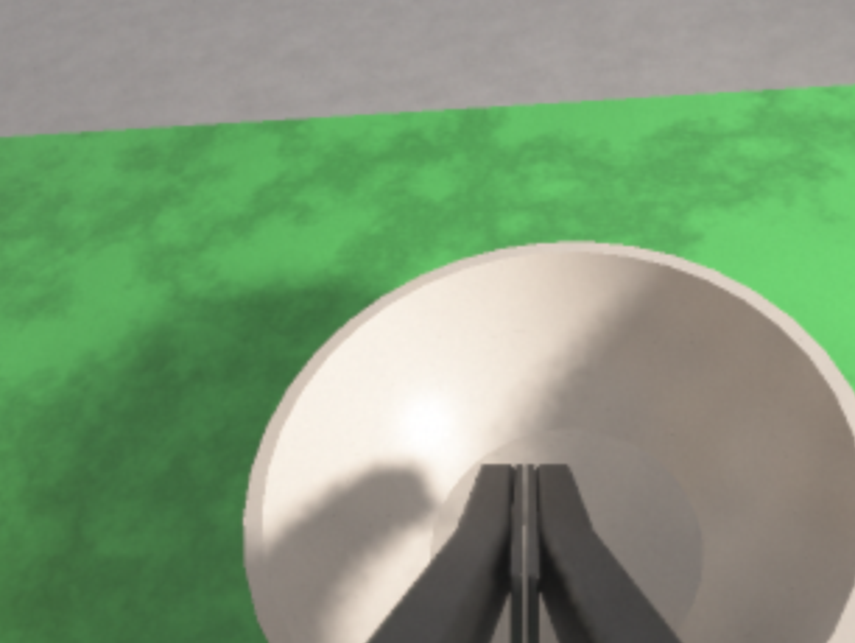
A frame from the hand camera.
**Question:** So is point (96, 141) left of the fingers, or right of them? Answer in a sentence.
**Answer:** With respect to the fingers, point (96, 141) is located on the left.

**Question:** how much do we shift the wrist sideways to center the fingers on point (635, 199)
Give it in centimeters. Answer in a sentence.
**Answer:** The side offset from the fingertips to point (635, 199) works out to 3.1 cm to the right.

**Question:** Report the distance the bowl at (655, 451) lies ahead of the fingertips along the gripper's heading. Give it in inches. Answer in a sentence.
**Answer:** The fingertips would draw level with the bowl at (655, 451) after a forward move of 0.9 in.

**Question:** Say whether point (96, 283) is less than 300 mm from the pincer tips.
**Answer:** Yep.

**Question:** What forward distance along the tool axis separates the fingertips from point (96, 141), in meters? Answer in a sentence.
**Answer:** For the fingertips to be even with point (96, 141), the arm must advance 0.149 m.

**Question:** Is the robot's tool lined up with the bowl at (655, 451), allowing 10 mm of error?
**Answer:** Nope.

